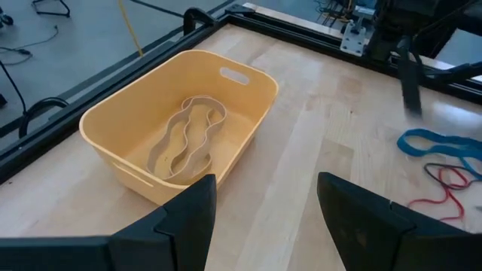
### If I wanted my jaws lined up with the yellow bin near column 123, row 124, how far would I slide sideways?
left: 14.6 centimeters

### How much farther forward along the gripper's pointing direction is the yellow bin near column 123, row 124 than the fingertips?
~16.7 centimeters

